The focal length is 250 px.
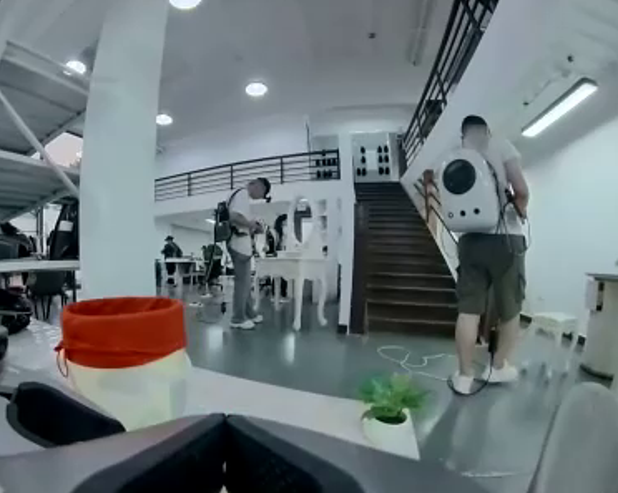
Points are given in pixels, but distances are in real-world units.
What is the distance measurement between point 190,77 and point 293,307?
5688mm

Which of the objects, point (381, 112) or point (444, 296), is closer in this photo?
point (444, 296)

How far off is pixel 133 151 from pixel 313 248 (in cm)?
226.8

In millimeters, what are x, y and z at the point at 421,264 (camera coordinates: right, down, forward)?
(1544, 216, 3523)

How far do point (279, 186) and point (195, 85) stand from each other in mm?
3305

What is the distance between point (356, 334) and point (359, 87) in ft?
19.818

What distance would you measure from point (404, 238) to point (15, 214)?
473.9 centimetres

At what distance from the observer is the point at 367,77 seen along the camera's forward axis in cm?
582.0

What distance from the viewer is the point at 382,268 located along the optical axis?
3.499 meters

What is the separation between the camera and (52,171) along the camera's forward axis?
0.715 meters

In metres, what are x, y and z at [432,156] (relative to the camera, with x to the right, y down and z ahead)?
(2.065, -1.480, 4.183)

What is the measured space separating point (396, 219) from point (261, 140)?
13.674 ft

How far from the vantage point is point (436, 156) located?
13.440 feet

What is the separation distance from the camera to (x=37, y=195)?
0.913 metres

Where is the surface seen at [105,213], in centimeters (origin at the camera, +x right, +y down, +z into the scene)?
(-75.3, -16.0, 75.4)

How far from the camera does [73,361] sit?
0.189m

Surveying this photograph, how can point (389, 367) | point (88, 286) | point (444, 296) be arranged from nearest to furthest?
1. point (88, 286)
2. point (389, 367)
3. point (444, 296)

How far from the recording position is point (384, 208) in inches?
204.88

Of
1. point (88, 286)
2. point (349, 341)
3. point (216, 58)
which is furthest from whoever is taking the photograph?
point (216, 58)

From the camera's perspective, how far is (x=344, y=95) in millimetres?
6276

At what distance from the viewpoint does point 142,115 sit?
908mm

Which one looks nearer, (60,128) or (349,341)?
(60,128)

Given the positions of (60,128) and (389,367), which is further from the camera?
(389,367)
